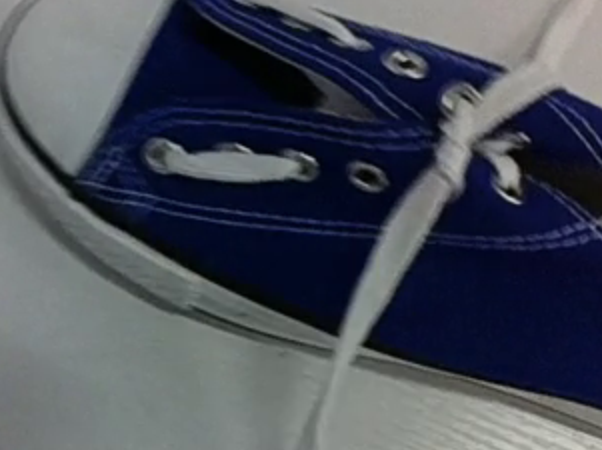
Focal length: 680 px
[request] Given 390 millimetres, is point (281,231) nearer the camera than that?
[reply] yes
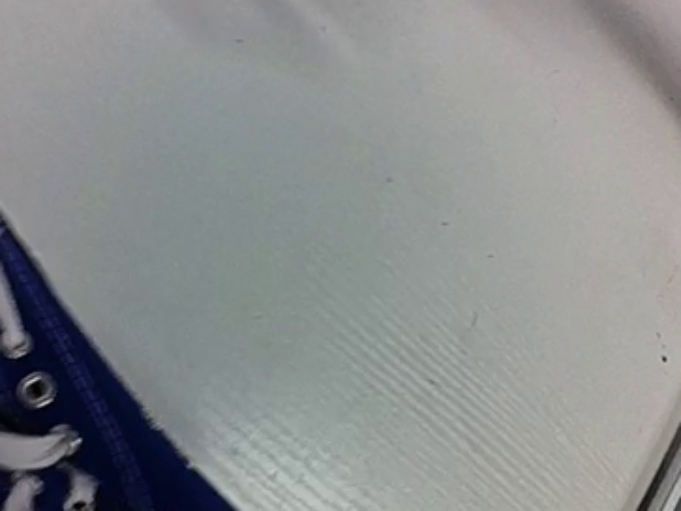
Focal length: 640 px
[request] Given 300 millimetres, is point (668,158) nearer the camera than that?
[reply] no
